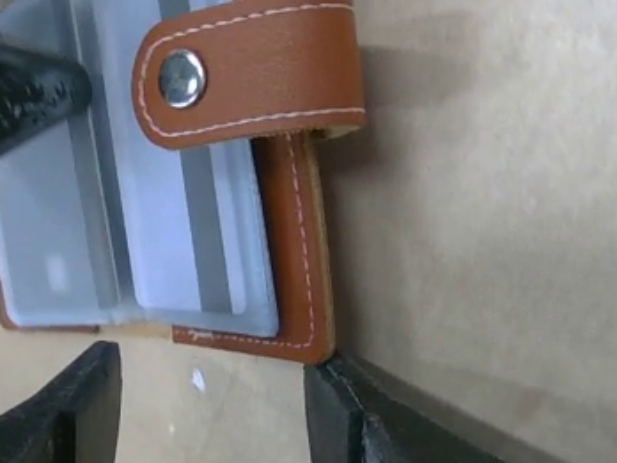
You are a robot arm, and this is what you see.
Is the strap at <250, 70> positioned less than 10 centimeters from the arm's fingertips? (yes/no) yes
